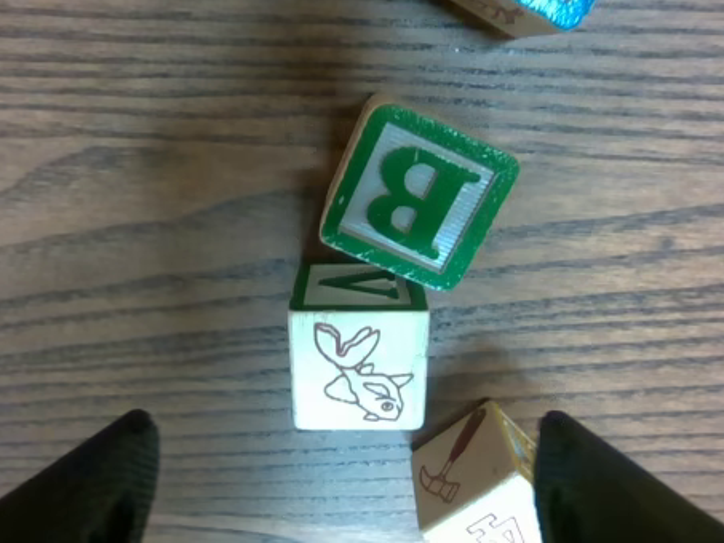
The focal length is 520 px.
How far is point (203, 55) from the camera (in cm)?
11.9
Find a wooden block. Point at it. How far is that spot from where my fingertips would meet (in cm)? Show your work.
Where the fingertips would meet: at (332, 440), depth ~ 9.5 cm
Wooden block: at (422, 182), depth ~ 9.6 cm
Ahead = object depth - fingertip depth = 9.6 - 9.5 = 0.1 cm
Right of the fingertips ~ 1.7 cm
Down from the fingertips ~ -4.7 cm
Straight-line distance = sqrt(ahead**2 + right**2 + down**2) = sqrt(0.1**2 + 1.7**2 + (-4.7)**2) = 5.0 cm
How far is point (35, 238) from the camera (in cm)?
13.7
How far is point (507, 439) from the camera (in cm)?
13.1
